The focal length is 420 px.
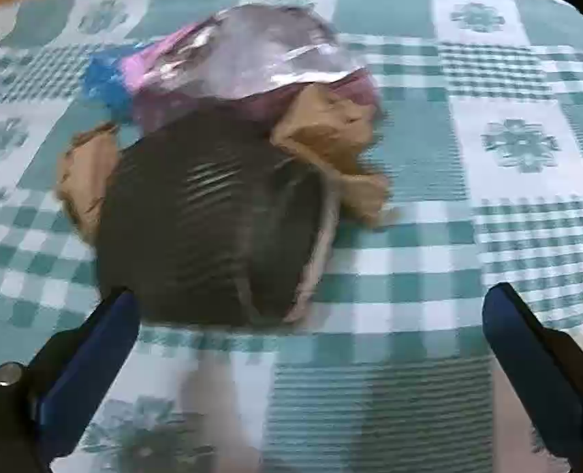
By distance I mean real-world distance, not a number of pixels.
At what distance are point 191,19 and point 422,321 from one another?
280 millimetres

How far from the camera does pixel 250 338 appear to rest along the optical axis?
15.5 centimetres

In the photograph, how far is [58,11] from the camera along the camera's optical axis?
31.1 centimetres

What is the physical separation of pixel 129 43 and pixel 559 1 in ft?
1.34

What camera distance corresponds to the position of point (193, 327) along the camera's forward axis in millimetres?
158

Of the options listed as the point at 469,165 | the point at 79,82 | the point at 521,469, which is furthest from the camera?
the point at 79,82

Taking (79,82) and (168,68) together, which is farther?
(79,82)

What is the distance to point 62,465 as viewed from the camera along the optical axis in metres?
0.12

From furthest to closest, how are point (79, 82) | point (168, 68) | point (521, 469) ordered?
1. point (79, 82)
2. point (168, 68)
3. point (521, 469)

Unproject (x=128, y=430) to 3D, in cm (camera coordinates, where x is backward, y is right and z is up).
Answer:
(-13.5, -5.9, -7.4)

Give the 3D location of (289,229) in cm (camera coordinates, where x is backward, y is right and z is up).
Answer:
(-12.6, -0.1, 0.2)

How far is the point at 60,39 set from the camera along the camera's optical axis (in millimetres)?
293

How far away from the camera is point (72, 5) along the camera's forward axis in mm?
311

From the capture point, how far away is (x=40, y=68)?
26.9cm

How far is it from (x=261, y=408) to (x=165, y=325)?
0.162 ft

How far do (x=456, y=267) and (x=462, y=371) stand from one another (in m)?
0.05

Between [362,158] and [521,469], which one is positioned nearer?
[521,469]

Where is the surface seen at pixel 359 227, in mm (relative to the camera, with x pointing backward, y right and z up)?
(-182, 29, 4)

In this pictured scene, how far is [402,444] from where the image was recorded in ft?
0.42

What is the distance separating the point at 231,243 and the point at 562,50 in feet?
1.01

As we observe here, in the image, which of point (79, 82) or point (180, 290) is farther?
point (79, 82)

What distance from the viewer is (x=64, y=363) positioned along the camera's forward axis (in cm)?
7.7

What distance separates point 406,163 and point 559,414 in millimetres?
154
